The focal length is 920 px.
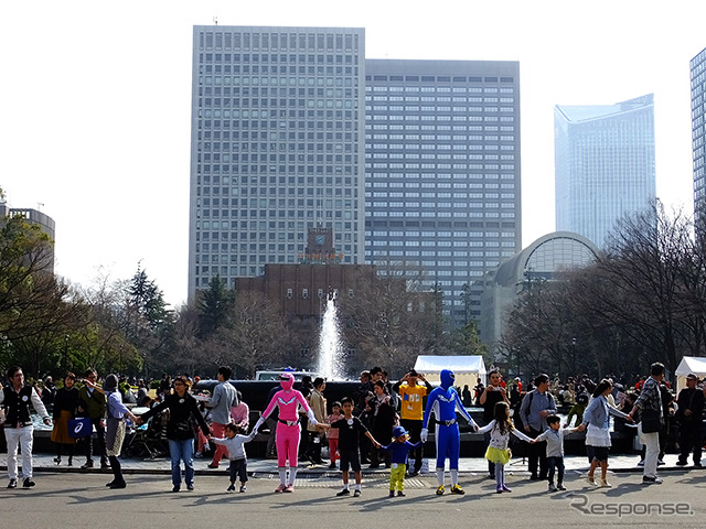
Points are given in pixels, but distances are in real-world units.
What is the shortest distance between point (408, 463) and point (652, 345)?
43.1 meters

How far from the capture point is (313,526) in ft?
35.9

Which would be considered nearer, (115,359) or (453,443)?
(453,443)

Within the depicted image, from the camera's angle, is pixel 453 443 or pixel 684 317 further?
pixel 684 317

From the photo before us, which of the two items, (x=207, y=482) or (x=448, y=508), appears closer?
(x=448, y=508)

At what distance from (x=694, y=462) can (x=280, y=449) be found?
9355mm

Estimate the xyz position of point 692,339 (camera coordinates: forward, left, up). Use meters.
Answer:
(56.22, -20.84, -4.64)

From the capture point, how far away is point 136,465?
730 inches

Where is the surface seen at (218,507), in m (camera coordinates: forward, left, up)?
(12.57, 1.84, -3.34)

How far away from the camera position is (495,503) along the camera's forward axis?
13.1 metres

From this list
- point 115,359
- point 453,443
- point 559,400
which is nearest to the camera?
point 453,443

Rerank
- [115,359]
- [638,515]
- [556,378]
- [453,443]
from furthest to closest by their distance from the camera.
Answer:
[115,359]
[556,378]
[453,443]
[638,515]

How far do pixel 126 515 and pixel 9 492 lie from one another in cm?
332

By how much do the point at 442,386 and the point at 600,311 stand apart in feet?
121

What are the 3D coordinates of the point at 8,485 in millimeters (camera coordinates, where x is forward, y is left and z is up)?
(14672, 5527, -3546)

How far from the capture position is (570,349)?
232ft

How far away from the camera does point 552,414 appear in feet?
51.2

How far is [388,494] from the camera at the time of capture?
46.7 ft

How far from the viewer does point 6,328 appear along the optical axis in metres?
45.6

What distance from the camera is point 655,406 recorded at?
16.5 meters

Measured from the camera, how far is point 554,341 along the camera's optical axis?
229ft

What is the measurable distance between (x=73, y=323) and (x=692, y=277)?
33112 mm

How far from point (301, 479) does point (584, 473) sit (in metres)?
5.45
